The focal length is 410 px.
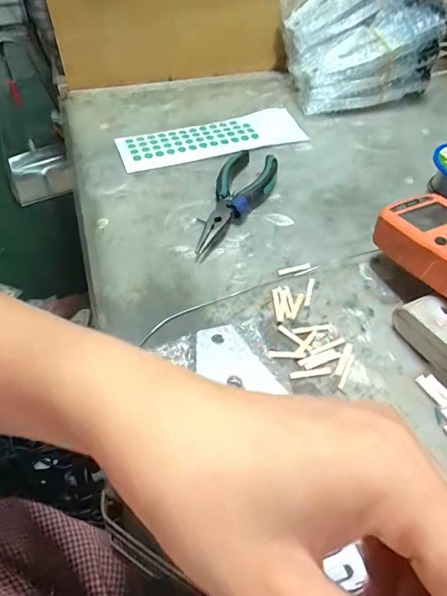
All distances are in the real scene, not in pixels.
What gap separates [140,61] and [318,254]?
40.8 cm

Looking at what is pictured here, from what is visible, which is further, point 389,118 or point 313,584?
point 389,118

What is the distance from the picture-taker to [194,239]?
1.252 feet

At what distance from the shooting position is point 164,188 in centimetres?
43.1

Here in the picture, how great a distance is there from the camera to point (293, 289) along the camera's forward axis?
0.349 m

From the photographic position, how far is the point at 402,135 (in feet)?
1.720

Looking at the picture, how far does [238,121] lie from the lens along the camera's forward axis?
1.644ft

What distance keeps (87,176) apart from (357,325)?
0.303 m

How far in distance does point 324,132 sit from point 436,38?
181 mm

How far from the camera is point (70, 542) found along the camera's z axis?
355 mm

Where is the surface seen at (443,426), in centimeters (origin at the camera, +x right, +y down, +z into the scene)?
(14.7, 8.6, 27.8)

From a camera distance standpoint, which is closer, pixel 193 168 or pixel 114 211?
pixel 114 211

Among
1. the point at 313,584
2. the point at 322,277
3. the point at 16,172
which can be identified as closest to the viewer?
the point at 313,584

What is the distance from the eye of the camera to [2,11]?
2.130m

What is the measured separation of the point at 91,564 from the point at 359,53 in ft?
2.015

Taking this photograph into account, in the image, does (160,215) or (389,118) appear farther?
(389,118)

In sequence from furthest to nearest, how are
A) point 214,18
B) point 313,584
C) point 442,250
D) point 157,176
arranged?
point 214,18
point 157,176
point 442,250
point 313,584

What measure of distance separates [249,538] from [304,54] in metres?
0.594

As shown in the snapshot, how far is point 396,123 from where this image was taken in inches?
21.20

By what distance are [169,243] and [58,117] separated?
0.297 meters

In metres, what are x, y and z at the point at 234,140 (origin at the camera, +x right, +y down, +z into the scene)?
(0.013, -0.185, 0.485)

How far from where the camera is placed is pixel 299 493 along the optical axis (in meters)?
0.101

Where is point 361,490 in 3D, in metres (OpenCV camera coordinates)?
(0.033, 0.046, 0.098)
